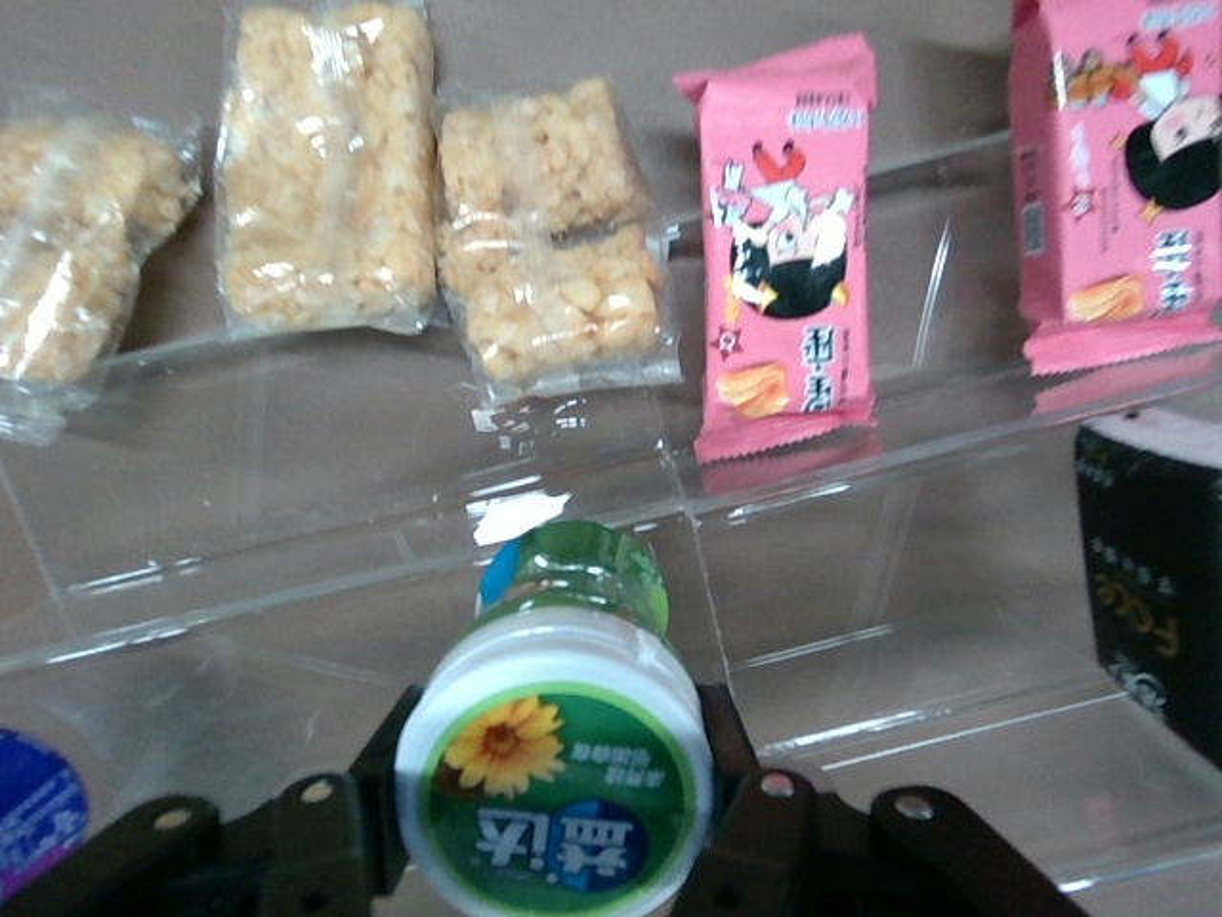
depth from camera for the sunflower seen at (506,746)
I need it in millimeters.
117
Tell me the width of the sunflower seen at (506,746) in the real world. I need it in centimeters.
1.8
